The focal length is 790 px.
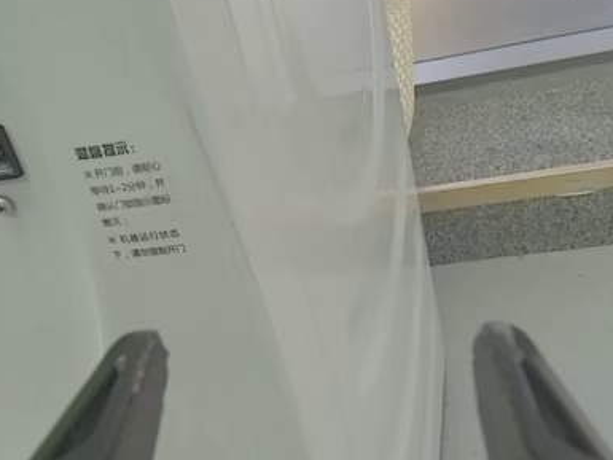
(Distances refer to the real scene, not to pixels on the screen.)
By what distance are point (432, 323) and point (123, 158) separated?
563 mm

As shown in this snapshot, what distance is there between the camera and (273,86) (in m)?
0.339

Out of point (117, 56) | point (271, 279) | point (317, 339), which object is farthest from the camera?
point (317, 339)

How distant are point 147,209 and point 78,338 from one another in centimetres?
8.9

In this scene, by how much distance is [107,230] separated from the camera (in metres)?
0.296

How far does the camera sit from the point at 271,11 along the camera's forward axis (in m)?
0.349

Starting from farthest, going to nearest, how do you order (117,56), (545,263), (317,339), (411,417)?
(545,263) > (411,417) > (317,339) > (117,56)

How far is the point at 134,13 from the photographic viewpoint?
0.252 meters

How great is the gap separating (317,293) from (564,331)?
0.571m

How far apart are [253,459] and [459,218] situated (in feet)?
2.298

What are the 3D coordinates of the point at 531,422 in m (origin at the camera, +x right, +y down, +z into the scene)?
(0.026, 0.022, 0.090)

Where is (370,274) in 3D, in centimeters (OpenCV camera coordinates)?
(3.9, 2.9, 49.8)

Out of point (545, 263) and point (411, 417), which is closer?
point (411, 417)

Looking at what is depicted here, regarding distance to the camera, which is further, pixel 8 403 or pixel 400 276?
pixel 400 276

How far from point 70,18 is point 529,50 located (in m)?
1.044

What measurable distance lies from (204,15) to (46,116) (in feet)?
0.215

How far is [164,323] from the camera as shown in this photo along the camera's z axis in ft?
1.031

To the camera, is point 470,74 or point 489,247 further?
point 470,74

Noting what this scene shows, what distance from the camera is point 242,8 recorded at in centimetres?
31.0

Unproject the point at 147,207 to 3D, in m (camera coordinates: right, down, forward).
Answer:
(-0.059, -0.008, 0.288)

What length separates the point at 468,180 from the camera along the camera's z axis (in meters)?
0.986

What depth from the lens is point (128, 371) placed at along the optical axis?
0.315ft

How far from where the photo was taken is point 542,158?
3.238ft
